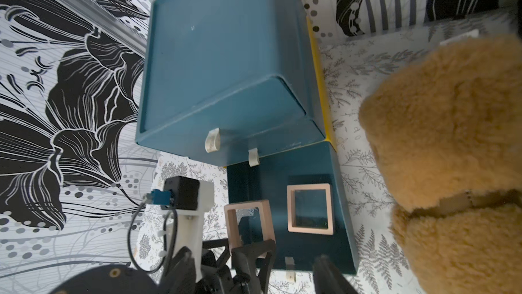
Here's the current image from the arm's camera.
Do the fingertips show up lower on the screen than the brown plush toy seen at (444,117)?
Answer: Yes.
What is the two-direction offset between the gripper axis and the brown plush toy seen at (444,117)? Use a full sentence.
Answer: Centering the claw on the brown plush toy means moving it 5.9 in to the right and 1.9 in up.
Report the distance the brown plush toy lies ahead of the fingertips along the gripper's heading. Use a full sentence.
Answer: Moving straight along its axis, the tool tip reaches the level of the brown plush toy after 3.4 in.
